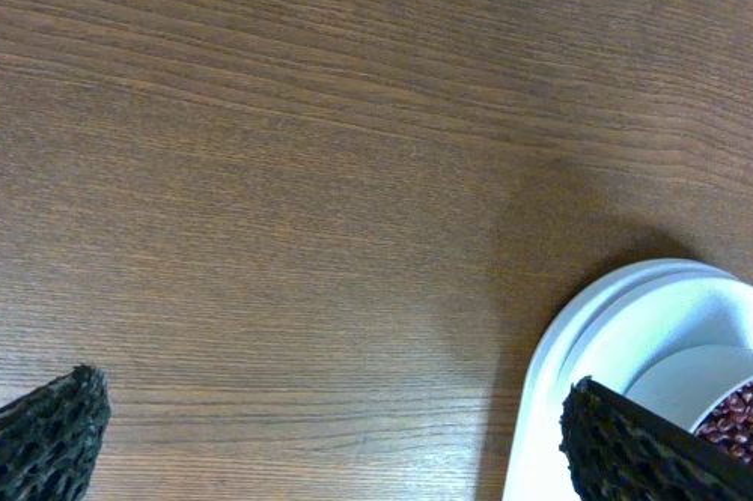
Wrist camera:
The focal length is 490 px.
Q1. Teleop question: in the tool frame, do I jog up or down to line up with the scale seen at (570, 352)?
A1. down

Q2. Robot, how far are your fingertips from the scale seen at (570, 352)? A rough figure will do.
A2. 19 centimeters

